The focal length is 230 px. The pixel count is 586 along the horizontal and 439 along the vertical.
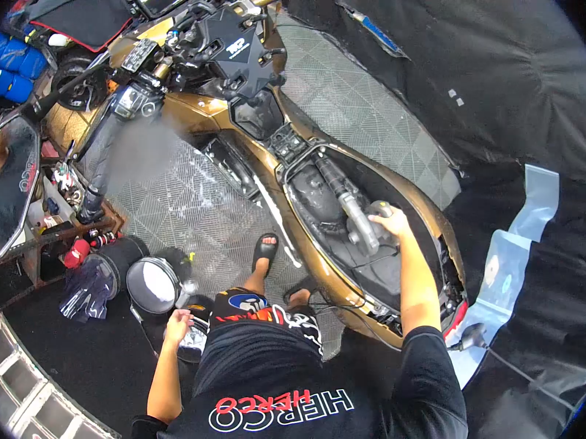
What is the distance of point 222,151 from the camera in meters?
0.987

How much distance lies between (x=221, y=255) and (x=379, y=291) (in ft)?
3.294

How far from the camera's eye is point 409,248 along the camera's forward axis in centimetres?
52.4

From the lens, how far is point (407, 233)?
1.864 feet

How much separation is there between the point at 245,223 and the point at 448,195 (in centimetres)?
167.5

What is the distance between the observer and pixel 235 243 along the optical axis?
1385 mm

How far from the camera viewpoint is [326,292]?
0.675 meters

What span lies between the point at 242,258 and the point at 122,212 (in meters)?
0.924

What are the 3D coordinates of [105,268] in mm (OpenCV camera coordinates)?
(-987, 259, 866)

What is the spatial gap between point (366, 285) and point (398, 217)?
26.7 centimetres

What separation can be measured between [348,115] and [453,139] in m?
0.943

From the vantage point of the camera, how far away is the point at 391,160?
1460 millimetres

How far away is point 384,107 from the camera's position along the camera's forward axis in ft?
4.624

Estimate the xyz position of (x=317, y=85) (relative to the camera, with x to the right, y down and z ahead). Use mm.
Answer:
(170, -899, 1322)

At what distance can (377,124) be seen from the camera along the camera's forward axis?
4.630 ft

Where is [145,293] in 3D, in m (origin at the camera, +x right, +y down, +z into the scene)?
(-0.866, 0.438, 1.076)

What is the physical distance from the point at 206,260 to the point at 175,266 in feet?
0.733

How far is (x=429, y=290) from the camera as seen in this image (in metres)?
0.393
